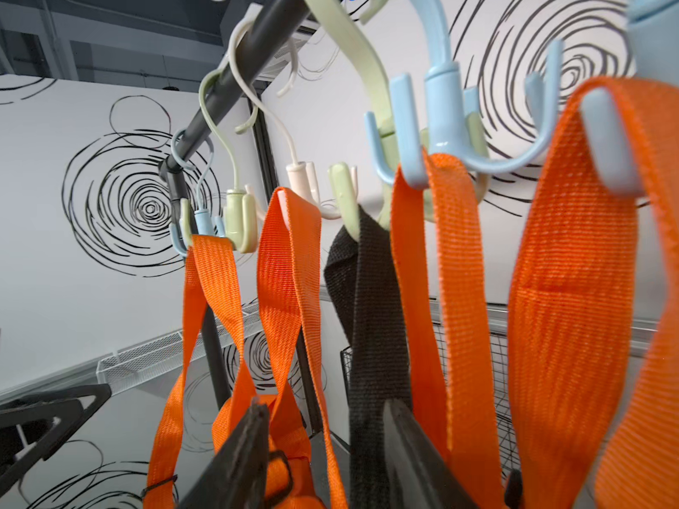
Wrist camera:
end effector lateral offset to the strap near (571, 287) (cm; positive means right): +8.6
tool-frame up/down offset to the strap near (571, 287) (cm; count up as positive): +3.3
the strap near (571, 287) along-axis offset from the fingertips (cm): 2.4
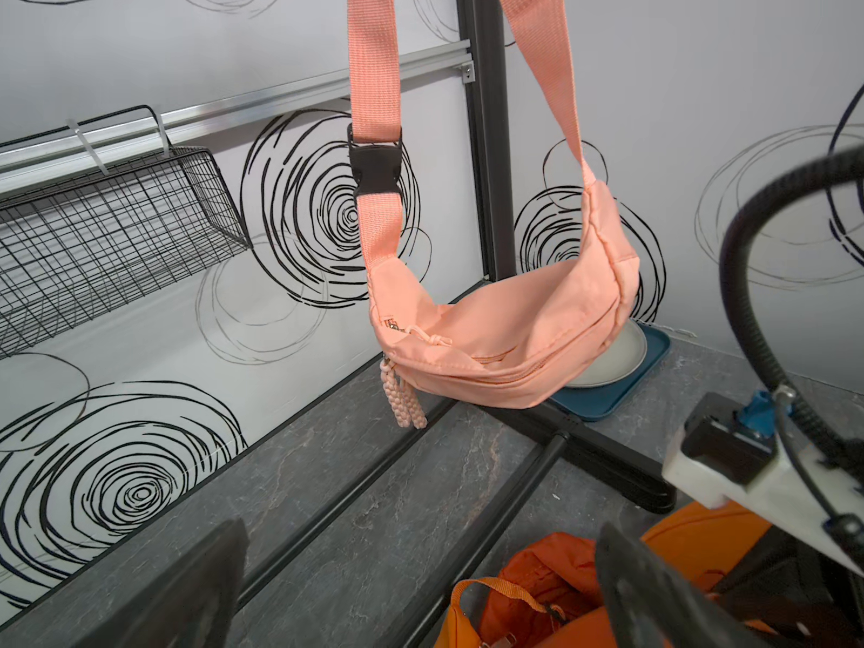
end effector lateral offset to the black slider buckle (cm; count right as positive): -3.8
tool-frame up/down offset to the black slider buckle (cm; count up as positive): +6.8
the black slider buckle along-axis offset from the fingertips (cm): 27.5
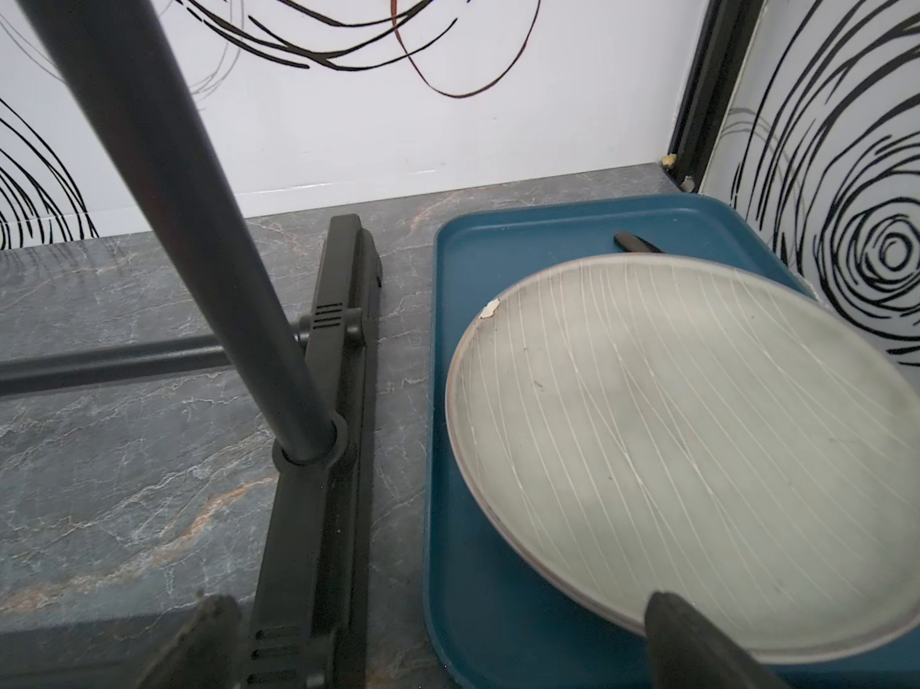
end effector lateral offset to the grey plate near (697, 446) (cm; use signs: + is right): +11.7
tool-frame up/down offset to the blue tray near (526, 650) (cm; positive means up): -6.3
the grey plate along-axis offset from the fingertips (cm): 10.0
